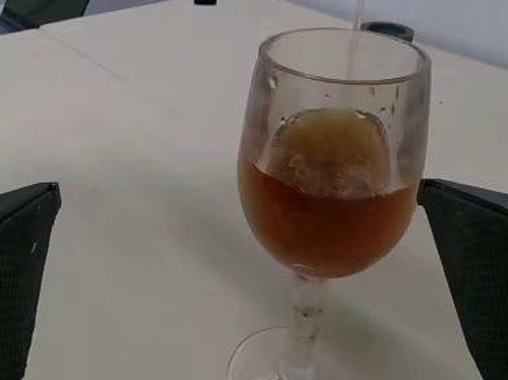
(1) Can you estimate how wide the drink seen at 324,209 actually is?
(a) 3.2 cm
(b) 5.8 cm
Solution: (b) 5.8 cm
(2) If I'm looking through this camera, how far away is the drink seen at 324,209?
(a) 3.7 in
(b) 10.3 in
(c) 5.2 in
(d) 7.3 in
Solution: (d) 7.3 in
